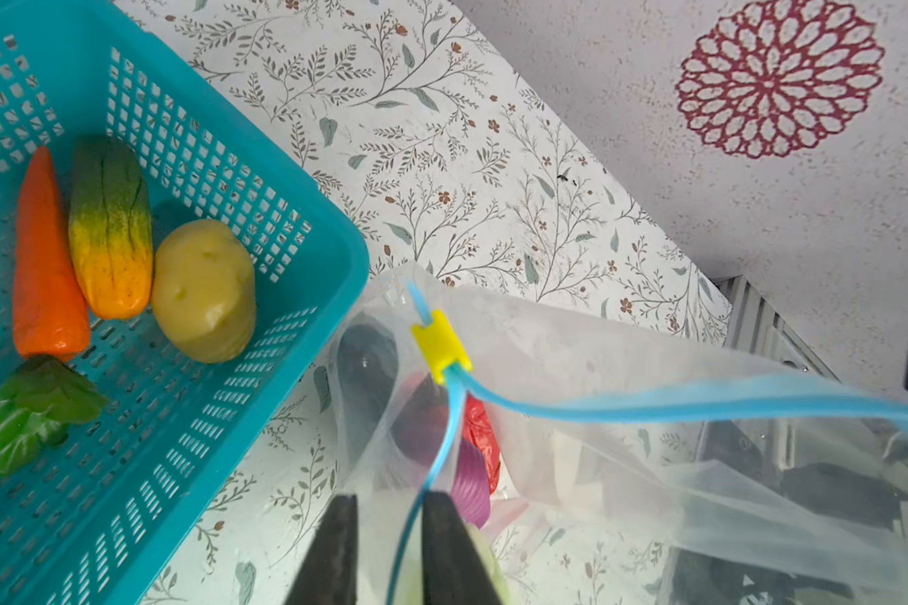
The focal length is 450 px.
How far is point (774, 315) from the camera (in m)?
0.642
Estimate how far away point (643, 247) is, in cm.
57.6
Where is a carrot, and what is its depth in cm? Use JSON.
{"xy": [52, 325], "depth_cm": 27.0}
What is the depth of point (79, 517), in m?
0.276
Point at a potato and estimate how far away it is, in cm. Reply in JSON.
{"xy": [206, 308], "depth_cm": 29.5}
